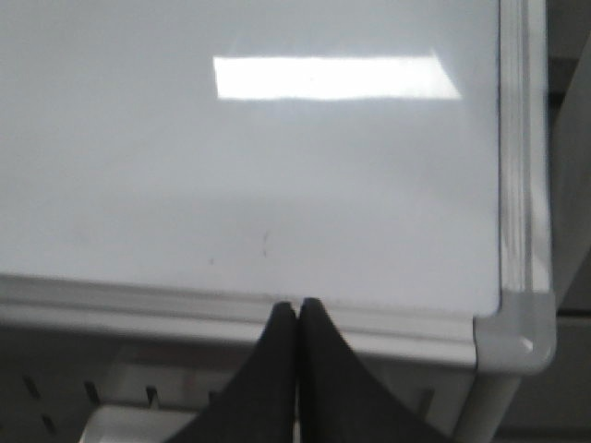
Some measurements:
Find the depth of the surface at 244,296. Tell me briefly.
The surface at 244,296 sits 18.0 centimeters from the camera.
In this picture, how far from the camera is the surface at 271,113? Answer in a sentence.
From the viewpoint of this photo, the surface at 271,113 is 19.9 centimeters away.
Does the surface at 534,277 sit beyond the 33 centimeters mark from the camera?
no
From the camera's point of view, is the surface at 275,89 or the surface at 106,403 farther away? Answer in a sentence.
Of the surface at 106,403 and the surface at 275,89, the more remote from the camera is the surface at 106,403.
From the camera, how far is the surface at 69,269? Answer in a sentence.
Looking through the camera, the surface at 69,269 is about 18.6 centimeters away.
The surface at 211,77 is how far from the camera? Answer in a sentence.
Measured from the camera, the surface at 211,77 is 20.3 centimeters away.
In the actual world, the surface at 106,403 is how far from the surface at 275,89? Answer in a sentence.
From the surface at 106,403 to the surface at 275,89 it is 24.3 centimeters.
